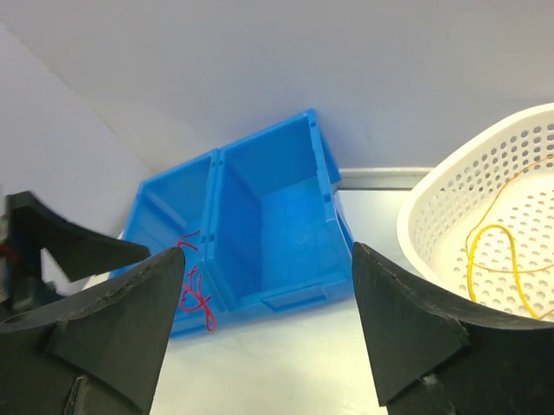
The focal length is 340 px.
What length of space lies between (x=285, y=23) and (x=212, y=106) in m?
0.202

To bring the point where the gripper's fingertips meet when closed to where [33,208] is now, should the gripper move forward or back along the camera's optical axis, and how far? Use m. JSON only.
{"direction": "forward", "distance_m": 0.067}

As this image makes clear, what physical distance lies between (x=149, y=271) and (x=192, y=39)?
1.406 feet

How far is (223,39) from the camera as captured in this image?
1.427 ft

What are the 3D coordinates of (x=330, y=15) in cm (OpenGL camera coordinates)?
(5.5, 20.5, -35.9)

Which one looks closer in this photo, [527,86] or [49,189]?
[527,86]

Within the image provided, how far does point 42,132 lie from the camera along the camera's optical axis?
0.589 m

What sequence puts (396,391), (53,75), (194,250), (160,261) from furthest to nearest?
1. (53,75)
2. (194,250)
3. (160,261)
4. (396,391)

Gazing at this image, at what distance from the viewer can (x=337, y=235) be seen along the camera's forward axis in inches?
13.06

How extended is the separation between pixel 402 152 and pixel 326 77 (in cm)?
14.8

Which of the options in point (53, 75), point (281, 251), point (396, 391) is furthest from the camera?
point (53, 75)

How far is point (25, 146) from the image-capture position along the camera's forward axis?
1.868ft

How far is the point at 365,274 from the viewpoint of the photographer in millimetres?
129

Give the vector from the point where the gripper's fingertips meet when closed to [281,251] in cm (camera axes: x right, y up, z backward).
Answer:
(0.9, -3.8, -32.6)

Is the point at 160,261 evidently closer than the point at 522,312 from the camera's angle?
Yes

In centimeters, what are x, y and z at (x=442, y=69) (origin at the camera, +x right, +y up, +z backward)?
(17.4, 14.9, -35.9)

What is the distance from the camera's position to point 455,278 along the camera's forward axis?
1.139 ft

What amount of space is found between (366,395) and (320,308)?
0.105 metres

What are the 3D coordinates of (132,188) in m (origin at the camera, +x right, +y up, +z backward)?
(-0.315, 0.045, -0.737)

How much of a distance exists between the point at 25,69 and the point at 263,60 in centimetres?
42.4

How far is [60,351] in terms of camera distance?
0.066 metres

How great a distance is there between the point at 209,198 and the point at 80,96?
1.354 feet

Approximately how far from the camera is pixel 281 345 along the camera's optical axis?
0.392 metres

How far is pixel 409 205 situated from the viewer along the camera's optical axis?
328mm

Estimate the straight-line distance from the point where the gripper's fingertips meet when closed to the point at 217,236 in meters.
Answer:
0.250

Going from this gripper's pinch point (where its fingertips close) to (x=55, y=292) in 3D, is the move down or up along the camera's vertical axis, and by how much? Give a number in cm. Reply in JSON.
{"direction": "down", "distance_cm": 3.3}
